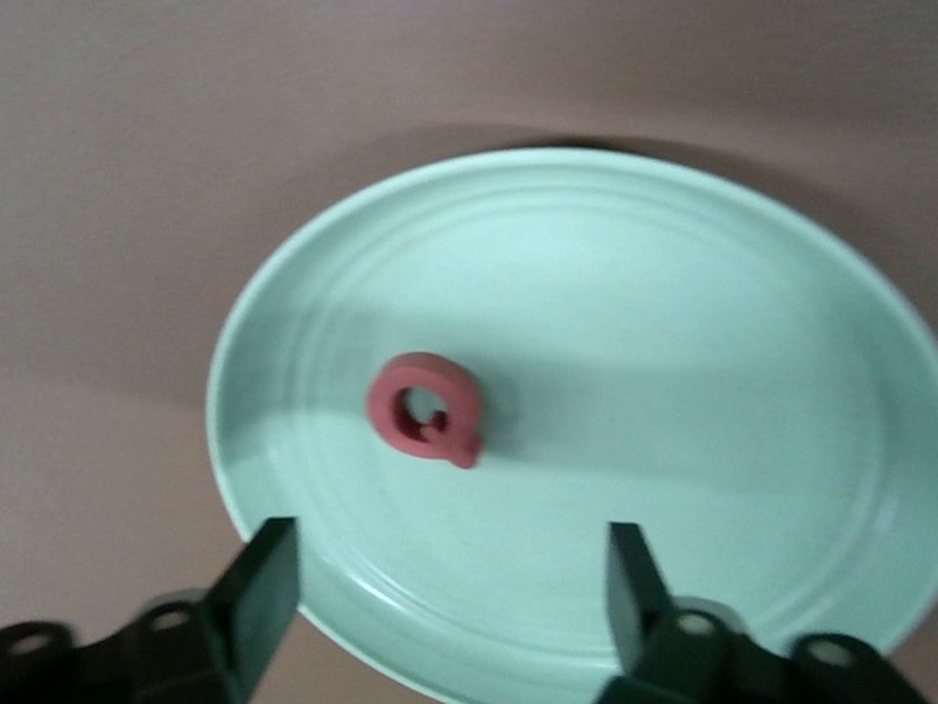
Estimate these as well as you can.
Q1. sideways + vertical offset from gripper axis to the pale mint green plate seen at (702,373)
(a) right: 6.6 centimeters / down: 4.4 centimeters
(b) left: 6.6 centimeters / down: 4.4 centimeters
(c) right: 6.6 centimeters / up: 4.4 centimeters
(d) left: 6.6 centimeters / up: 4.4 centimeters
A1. (c)

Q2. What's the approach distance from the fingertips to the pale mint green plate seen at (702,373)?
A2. 2.1 centimeters.

